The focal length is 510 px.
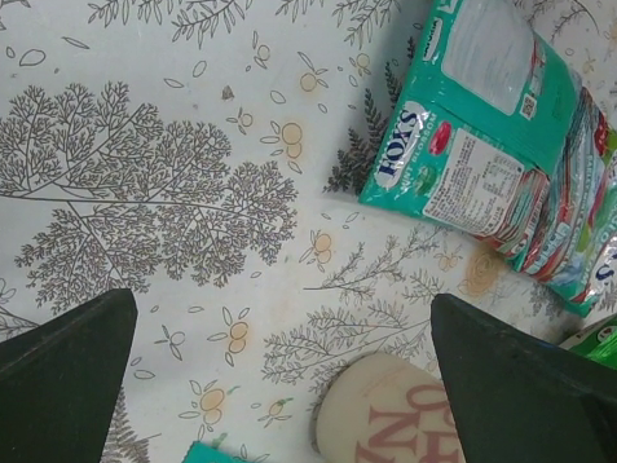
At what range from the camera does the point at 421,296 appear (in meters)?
0.324

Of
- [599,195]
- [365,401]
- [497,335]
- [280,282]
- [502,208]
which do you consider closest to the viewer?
[497,335]

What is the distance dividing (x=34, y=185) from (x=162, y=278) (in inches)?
2.47

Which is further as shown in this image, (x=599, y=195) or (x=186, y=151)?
(x=599, y=195)

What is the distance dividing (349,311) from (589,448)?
0.702 feet

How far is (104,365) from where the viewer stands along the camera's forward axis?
0.404 feet

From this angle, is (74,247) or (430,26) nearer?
(74,247)

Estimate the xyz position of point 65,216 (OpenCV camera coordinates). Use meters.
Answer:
(-0.088, -0.005, 0.180)

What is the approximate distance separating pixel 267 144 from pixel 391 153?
6.6cm

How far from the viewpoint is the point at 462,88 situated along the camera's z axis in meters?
0.261

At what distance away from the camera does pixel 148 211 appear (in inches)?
7.82

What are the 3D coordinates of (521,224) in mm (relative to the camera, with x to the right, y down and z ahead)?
(130, -4, 315)

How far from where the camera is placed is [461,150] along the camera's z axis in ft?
0.896

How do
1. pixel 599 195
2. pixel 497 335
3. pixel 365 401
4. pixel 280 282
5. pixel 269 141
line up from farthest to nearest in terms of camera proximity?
pixel 599 195 → pixel 365 401 → pixel 280 282 → pixel 269 141 → pixel 497 335

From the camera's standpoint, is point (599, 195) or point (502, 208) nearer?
point (502, 208)

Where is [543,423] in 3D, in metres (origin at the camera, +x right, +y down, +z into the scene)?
(0.040, 0.032, 0.086)

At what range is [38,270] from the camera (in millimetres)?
179

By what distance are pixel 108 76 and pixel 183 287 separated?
90 mm

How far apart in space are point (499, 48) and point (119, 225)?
0.691 ft

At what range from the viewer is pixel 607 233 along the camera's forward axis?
1.320 ft

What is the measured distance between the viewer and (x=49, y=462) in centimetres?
9.5

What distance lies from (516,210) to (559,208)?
0.061 metres

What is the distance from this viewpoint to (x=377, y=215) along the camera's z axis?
0.916 ft
